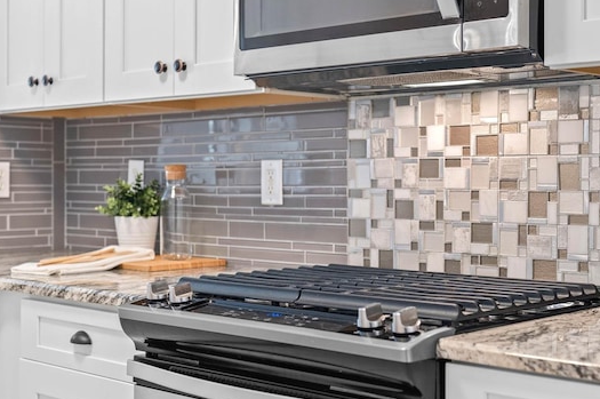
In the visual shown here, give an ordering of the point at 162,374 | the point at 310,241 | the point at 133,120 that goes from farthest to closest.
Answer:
the point at 133,120 → the point at 310,241 → the point at 162,374

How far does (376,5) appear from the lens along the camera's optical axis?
1947 millimetres

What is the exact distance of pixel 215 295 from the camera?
201 centimetres

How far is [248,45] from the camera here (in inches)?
87.0

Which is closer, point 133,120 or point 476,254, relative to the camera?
point 476,254

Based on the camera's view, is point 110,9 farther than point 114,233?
No

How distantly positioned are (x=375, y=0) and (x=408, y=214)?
64 centimetres

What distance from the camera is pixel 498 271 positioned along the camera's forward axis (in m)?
2.21

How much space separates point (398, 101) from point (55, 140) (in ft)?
5.16

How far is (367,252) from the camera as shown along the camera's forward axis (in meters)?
2.49

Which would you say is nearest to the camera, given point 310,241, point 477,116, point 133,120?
point 477,116

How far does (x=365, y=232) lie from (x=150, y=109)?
35.9 inches

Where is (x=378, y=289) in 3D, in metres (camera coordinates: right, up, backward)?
(0.16, -0.18, -1.90)

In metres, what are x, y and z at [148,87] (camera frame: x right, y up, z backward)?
(-0.41, 0.31, -2.57)

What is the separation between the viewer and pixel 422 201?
2352 mm

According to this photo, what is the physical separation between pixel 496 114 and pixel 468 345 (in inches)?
33.6

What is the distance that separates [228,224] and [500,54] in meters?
1.31

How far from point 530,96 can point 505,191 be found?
0.23 meters

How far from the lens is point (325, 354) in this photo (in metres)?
1.58

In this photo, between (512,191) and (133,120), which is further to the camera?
(133,120)

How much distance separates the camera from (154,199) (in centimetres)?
305

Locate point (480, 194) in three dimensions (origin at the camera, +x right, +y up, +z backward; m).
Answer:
(0.43, 0.01, -2.23)

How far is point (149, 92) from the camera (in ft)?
8.43
